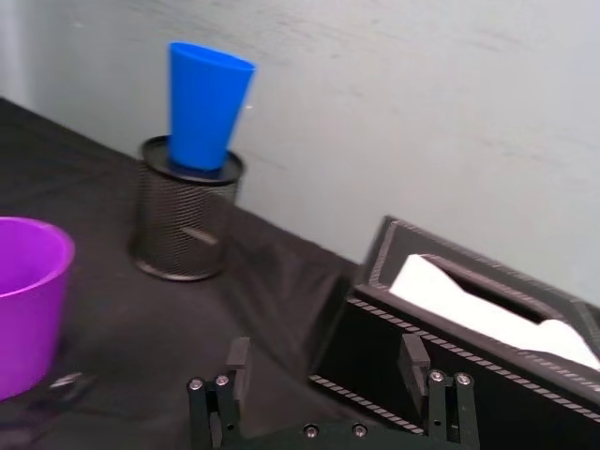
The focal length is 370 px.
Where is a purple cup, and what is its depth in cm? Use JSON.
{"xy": [36, 250], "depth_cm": 20.0}
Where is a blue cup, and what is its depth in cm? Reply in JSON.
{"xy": [211, 79], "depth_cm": 24.8}
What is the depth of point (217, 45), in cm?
69.3
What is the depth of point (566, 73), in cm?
54.2
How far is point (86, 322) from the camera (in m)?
0.252
